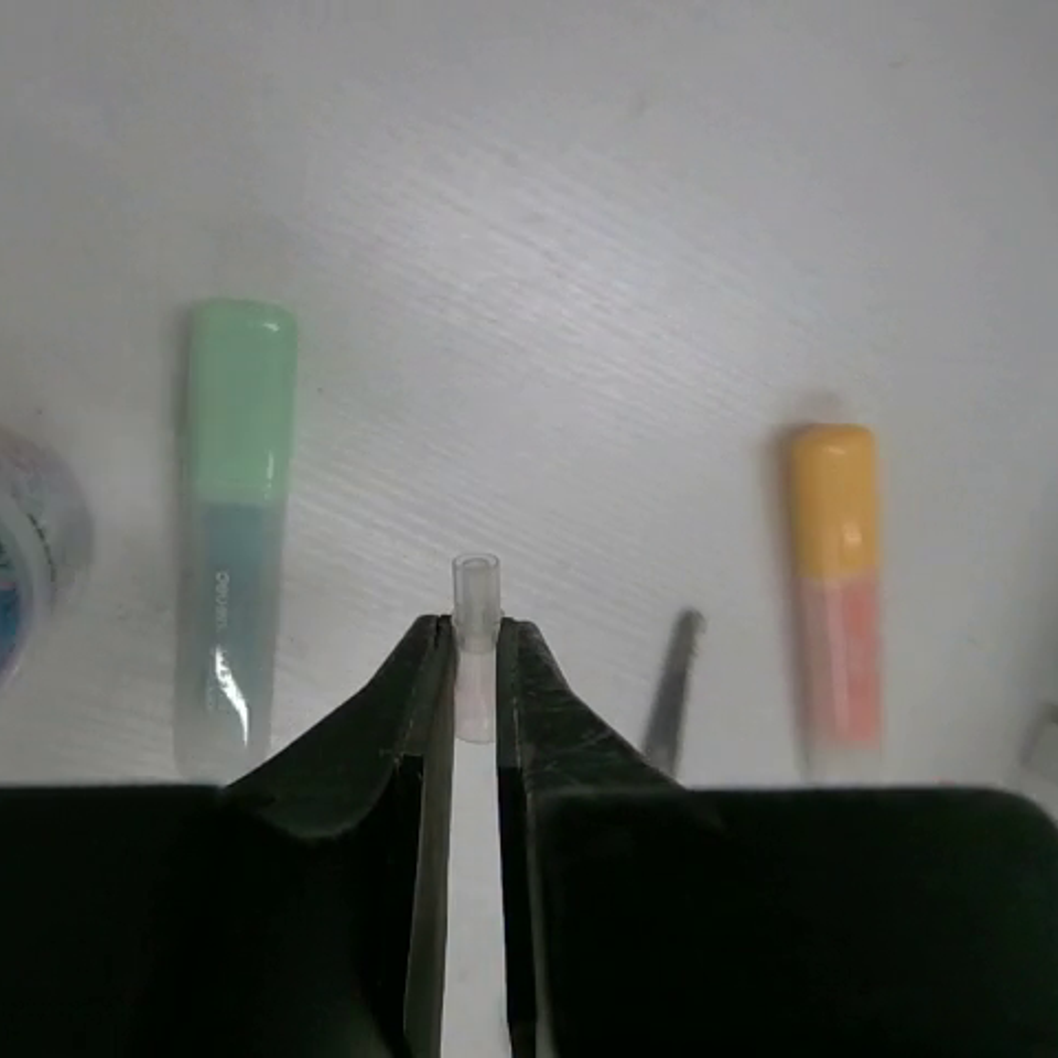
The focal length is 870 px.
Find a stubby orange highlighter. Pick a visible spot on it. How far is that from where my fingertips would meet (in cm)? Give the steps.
Where the fingertips would meet: pixel (481, 635), depth ≈ 14.9 cm
Stubby orange highlighter: pixel (829, 457), depth ≈ 23.7 cm
Forward = object depth − fingertip depth = 23.7 − 14.9 = 8.8 cm
Right of the fingertips ≈ 9.3 cm
Down from the fingertips ≈ -3.9 cm
Distance = √(forward² + right² + down²) = √(8.8² + 9.3² + (-3.9)²) = 13.4 cm
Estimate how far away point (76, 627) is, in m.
0.21
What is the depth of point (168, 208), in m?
0.19
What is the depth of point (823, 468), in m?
0.24
